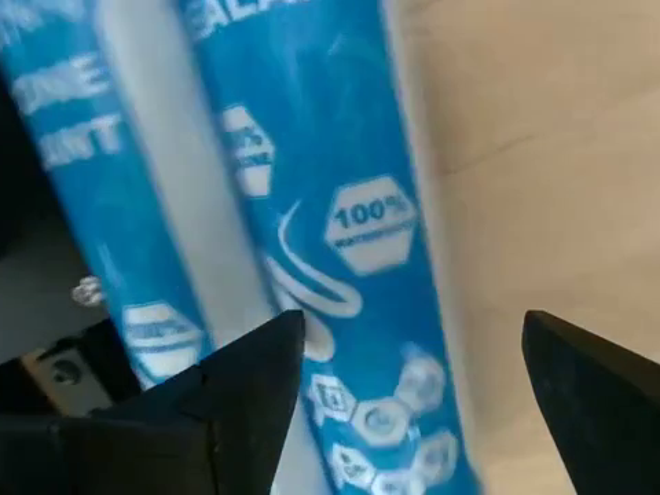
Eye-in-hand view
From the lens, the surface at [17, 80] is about 10cm away.
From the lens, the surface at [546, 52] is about 12cm away.
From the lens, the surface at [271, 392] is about 9cm away.
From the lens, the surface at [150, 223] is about 11cm away.
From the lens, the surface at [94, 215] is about 11cm away.
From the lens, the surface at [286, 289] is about 11cm away.
